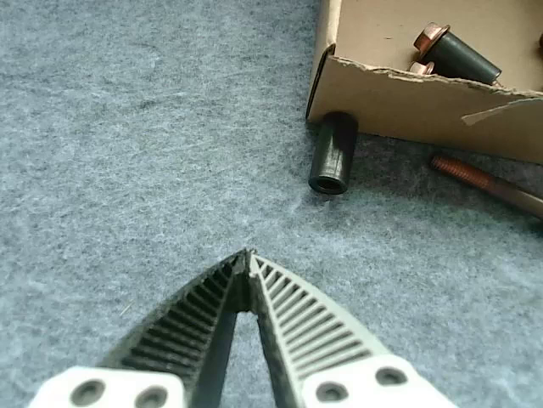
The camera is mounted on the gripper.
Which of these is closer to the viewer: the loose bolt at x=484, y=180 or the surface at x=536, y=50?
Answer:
loose bolt at x=484, y=180
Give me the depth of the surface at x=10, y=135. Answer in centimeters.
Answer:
18.0
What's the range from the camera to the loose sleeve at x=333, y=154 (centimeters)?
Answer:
16.9
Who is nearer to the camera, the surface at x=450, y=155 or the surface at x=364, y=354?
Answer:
surface at x=364, y=354
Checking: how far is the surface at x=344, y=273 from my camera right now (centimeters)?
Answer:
16.6
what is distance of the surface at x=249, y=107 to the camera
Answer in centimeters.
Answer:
19.3
